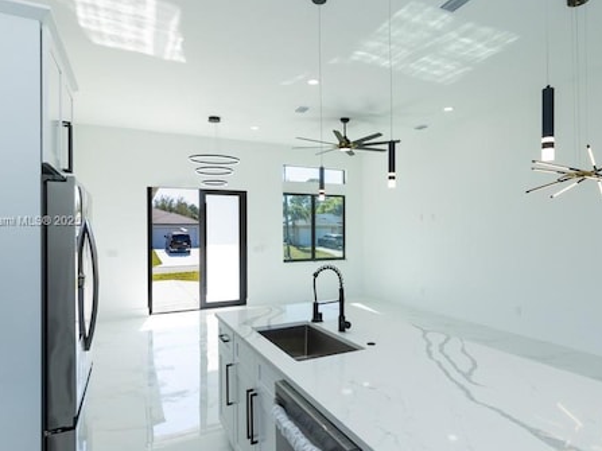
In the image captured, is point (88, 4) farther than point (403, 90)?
No

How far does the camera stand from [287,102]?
533 centimetres

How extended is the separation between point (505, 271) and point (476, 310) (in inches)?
33.1

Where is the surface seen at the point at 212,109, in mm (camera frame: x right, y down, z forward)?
(-1219, -1625, 5681)

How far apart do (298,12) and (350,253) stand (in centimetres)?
605

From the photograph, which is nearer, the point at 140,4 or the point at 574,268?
the point at 140,4

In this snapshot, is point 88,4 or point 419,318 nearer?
point 88,4

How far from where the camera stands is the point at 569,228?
14.9 feet

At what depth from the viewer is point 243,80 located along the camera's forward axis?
14.9 feet

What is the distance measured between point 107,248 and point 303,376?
6.05m

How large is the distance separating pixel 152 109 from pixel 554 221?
5.56m

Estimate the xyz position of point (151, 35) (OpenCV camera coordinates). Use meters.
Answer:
(-1.28, -1.66, 3.57)

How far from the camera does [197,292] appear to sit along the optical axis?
7767mm

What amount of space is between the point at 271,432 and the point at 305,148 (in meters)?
6.03

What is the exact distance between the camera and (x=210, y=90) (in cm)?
491

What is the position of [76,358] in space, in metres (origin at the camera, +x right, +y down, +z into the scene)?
(-0.97, 0.58, 1.83)

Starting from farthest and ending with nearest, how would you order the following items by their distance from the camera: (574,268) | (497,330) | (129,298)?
(129,298) → (497,330) → (574,268)

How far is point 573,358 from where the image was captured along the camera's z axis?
4176 millimetres

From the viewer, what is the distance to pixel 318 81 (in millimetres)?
4537

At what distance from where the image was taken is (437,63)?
3.98 m

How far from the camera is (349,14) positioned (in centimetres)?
312

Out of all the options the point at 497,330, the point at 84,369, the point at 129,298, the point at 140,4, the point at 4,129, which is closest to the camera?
the point at 4,129

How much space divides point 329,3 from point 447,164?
4126 millimetres
